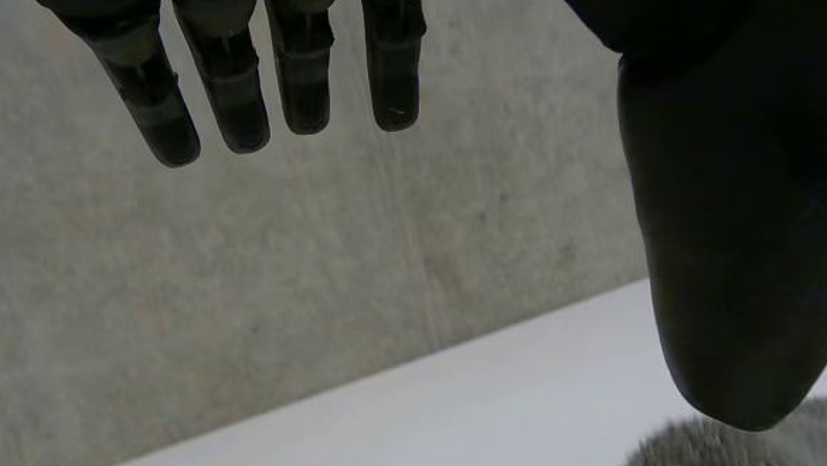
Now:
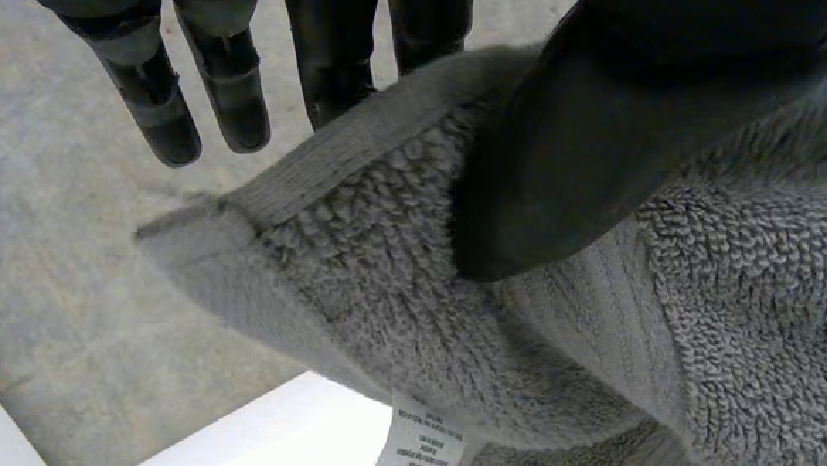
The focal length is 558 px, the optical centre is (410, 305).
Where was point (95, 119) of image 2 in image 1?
[47, 163]
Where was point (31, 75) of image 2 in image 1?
out of view
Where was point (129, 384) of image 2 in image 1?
[30, 419]
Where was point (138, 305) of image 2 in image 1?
[54, 344]
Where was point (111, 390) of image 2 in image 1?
[9, 422]
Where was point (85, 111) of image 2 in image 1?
[39, 153]
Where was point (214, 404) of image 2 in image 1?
[113, 451]
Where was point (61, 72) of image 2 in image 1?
[22, 114]
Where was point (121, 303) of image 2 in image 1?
[37, 340]
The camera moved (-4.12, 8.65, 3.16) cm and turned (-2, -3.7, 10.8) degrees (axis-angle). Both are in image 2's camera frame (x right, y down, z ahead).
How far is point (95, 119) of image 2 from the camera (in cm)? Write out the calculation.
Same point in image 1: (47, 163)
Lens distortion: small
Corrected for the turn = (47, 163) rotated by (2, 3.7, -10.8) degrees = (73, 214)
Parallax in y = 214 − 119 = 95 px
Pixels from centre = 214 − 305 = -91 px
Depth = (focal length × move down − pixels from centre × move ahead) ÷ parallax = (558 × 8.65 − (-91) × 3.16) ÷ 95 = (4826.7 − (-287.56)) ÷ 95 = 5114.26 ÷ 95 = 53.8 cm
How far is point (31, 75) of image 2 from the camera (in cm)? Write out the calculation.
Same point in image 1: out of view, so can't triangulate
Depth by eye ≈ 51.9 cm
